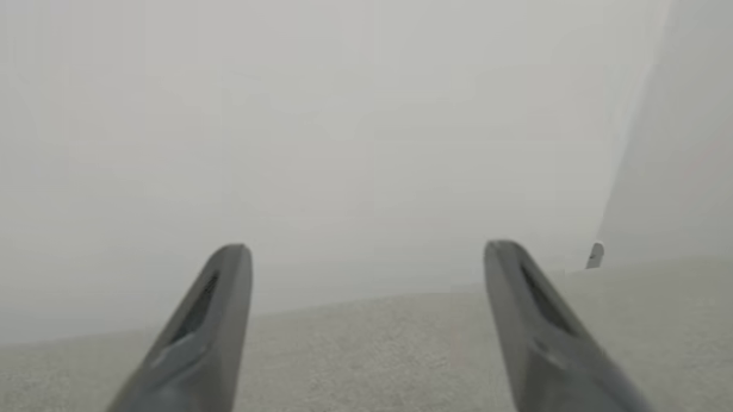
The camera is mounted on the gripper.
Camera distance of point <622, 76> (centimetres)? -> 63.6 cm.
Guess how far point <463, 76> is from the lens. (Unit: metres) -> 0.538 m.
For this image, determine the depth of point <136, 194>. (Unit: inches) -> 17.4 in.
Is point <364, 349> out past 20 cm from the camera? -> Yes.
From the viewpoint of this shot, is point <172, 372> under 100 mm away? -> Yes.
